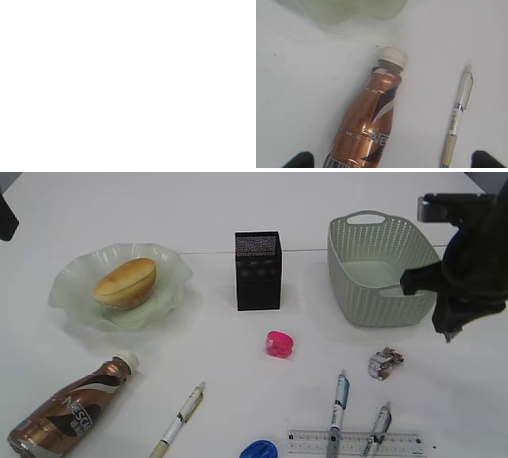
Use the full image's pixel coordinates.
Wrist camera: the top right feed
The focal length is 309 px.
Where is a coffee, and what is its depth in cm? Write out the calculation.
Position in the image: (366, 134)
Edge pixels: (347, 109), (391, 128)
Span in pixels = sqrt((391 - 347)**2 + (128 - 109)**2) = 48 px
Actual span ~ 5.3 cm
Depth = focal length * actual span / span in pixels = 309 * 5.3 / 48 = 34.1 cm
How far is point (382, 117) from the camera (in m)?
0.340
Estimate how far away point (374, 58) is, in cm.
39.0
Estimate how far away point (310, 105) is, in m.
0.377
